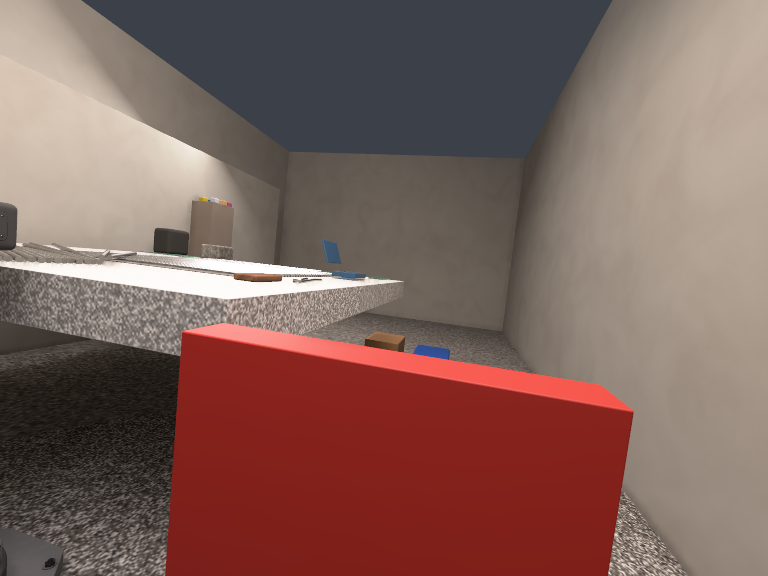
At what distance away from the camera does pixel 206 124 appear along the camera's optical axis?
13.239 feet

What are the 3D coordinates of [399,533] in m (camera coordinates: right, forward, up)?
(0.013, 0.284, -0.213)

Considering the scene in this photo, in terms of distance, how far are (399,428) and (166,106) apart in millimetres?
4473

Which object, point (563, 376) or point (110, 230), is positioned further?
point (110, 230)

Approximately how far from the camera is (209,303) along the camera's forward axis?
58.9cm

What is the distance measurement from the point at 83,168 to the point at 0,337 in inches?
49.00

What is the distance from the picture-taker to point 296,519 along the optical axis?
30.6 cm

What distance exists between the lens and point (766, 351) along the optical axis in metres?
0.81

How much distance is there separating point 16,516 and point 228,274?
875 mm

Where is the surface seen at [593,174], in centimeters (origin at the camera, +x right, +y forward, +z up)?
(134.7, 210.3, 73.0)

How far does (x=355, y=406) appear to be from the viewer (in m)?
0.29

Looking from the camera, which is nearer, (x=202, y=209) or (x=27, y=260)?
(x=27, y=260)

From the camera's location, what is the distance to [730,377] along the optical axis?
90.2 cm

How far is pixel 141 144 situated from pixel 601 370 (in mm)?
3730

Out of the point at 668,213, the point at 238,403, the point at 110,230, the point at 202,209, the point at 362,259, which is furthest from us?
the point at 362,259

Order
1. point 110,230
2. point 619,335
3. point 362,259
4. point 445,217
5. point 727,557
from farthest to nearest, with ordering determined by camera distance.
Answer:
point 362,259
point 445,217
point 110,230
point 619,335
point 727,557

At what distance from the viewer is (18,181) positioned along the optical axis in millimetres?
2048

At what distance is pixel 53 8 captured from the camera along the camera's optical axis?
249.8 centimetres

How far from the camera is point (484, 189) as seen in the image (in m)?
5.17

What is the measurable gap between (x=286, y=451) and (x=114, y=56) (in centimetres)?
417.7

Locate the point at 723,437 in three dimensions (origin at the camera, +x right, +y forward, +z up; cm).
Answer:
(93.5, 90.1, -41.2)

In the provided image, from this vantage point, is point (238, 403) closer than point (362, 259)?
Yes

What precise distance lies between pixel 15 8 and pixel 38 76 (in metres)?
0.76
